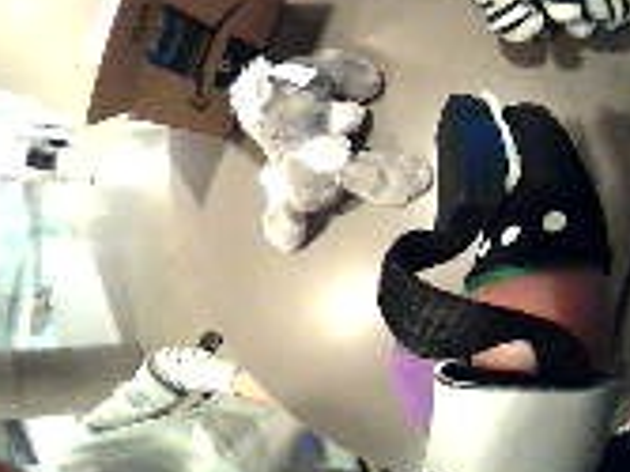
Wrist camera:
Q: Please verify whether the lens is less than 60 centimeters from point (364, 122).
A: yes
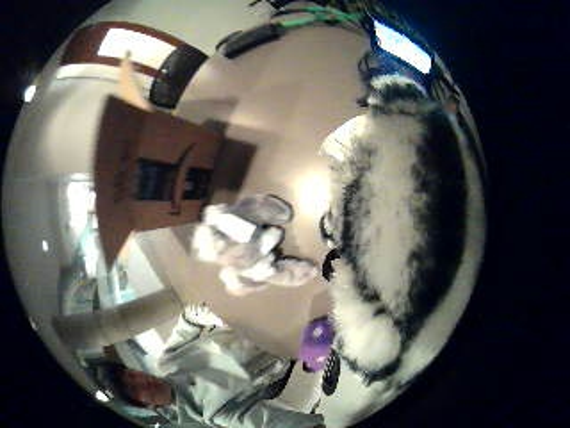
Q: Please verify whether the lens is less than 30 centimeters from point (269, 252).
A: yes
